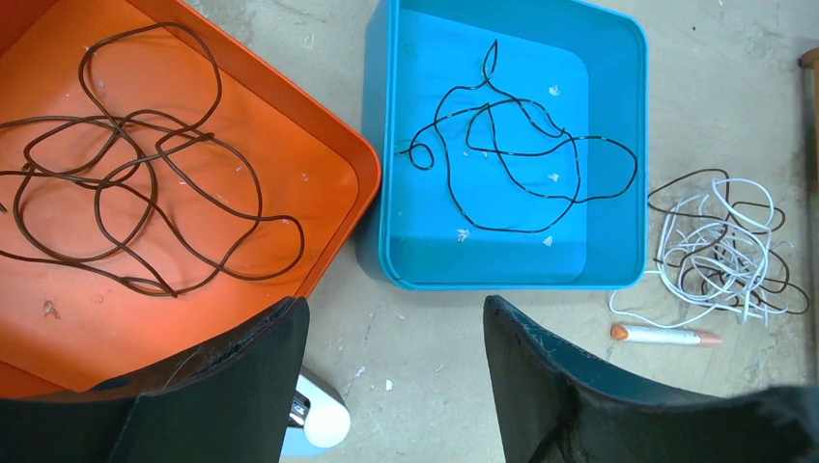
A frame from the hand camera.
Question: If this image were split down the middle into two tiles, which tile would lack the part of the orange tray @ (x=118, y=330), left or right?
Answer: Right

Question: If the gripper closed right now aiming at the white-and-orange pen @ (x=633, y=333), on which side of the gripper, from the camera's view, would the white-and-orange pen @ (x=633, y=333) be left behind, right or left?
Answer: Right

